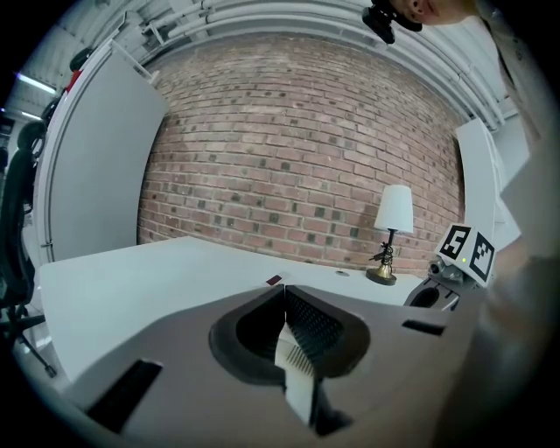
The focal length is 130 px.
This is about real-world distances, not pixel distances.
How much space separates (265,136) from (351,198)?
0.484 m

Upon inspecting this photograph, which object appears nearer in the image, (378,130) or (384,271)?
(384,271)

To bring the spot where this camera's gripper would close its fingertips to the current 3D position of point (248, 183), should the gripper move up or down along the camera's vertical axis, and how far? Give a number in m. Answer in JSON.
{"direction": "up", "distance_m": 0.228}

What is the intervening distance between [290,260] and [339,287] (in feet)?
0.794

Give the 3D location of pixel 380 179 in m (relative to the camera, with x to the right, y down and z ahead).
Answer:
(0.478, -0.209, 0.541)

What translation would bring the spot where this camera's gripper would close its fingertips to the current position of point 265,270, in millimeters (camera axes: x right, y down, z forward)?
(-62, 105, 307)

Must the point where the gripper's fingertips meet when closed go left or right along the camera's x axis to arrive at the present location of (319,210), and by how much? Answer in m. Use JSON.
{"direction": "right", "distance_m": 0.156}

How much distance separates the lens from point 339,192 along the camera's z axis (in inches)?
21.74

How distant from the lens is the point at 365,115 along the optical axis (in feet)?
1.715

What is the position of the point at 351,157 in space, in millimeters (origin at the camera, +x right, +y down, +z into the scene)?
(325, -308, 541)

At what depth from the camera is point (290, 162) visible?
0.553 meters

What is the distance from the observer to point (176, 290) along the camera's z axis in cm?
20.9

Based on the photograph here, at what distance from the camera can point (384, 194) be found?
17.42 inches

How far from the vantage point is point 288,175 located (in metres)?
0.556

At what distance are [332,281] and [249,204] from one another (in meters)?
0.449

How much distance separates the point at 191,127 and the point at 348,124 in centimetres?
84.1

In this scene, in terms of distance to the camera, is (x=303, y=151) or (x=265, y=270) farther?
(x=303, y=151)

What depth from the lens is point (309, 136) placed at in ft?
1.782

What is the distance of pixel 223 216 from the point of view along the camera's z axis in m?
0.572

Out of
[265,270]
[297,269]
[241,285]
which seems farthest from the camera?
[297,269]

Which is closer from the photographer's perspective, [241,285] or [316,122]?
[241,285]

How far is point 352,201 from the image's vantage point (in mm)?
552

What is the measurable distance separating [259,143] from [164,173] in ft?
1.854

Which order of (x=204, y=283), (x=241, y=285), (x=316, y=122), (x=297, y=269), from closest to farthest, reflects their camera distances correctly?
(x=204, y=283) → (x=241, y=285) → (x=297, y=269) → (x=316, y=122)

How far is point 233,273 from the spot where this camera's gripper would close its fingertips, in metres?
0.299

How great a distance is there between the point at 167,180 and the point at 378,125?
1.186 m

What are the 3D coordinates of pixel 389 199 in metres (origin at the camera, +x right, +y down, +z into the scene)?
(0.406, -0.086, 0.414)
